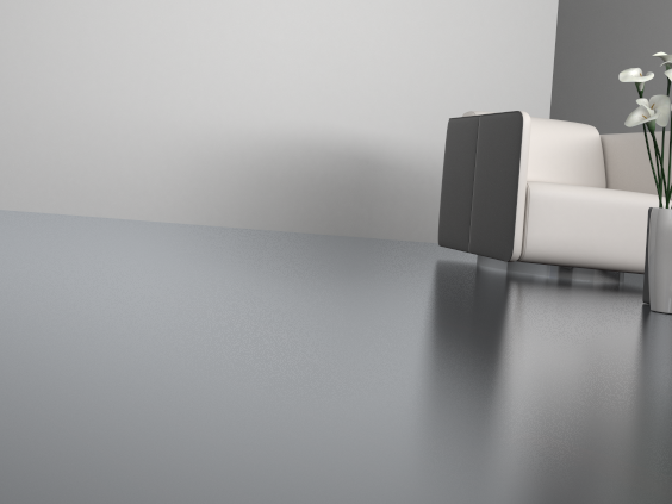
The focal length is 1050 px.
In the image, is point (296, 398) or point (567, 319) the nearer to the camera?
point (296, 398)

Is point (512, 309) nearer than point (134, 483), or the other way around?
point (134, 483)

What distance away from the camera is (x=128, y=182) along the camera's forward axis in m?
5.26

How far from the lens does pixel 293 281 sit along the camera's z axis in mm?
2936

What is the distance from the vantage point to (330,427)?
1.23m

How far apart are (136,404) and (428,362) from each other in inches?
26.7

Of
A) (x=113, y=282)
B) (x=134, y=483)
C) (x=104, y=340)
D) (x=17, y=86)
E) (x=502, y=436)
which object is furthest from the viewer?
(x=17, y=86)

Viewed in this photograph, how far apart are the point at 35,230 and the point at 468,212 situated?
1946 mm

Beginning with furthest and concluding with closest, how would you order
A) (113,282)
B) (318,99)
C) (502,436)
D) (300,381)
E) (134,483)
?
(318,99) → (113,282) → (300,381) → (502,436) → (134,483)

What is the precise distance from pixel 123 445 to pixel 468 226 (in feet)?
12.5

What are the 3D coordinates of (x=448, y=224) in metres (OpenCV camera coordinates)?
(0.52, -0.13, 4.99)

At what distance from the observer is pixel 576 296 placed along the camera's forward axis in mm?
3601

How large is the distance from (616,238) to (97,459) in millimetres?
3687

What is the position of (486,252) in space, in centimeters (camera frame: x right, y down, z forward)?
(63, -1, 455)

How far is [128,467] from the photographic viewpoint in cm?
97

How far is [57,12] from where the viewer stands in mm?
4907

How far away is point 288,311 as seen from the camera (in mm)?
2249

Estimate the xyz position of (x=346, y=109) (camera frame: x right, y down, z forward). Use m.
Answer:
(0.06, -0.82, 6.08)

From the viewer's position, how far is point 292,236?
5448 millimetres

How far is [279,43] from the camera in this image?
18.8 ft

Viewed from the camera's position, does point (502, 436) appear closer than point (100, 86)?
Yes

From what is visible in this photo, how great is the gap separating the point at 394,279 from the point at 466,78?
11.5 ft

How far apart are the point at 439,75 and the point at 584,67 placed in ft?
8.66
